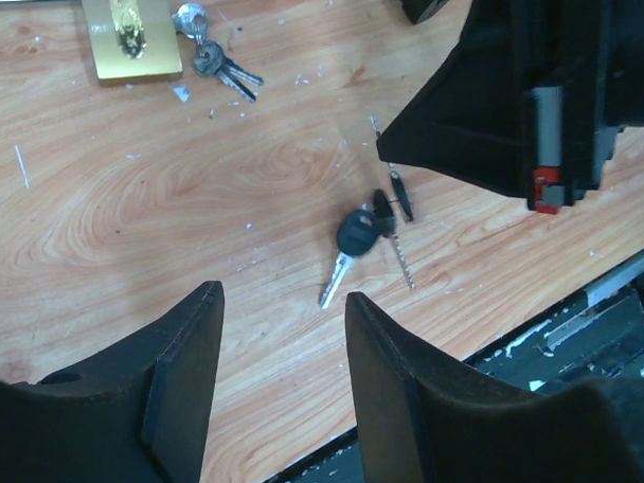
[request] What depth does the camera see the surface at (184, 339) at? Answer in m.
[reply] 0.094
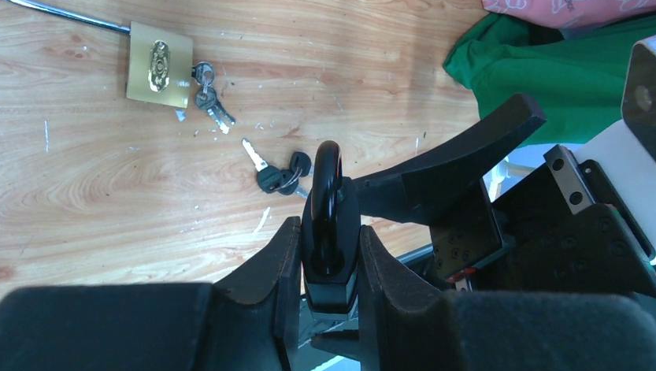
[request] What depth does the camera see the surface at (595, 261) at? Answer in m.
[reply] 0.126
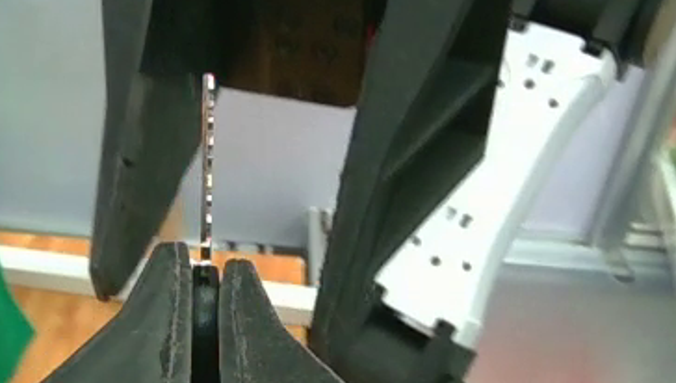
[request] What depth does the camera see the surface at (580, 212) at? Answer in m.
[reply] 0.837
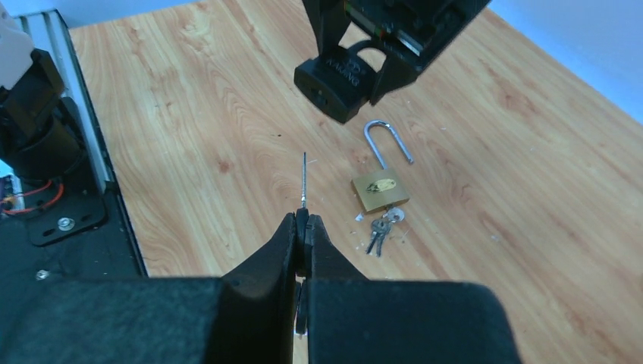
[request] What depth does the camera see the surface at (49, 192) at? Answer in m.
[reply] 0.349
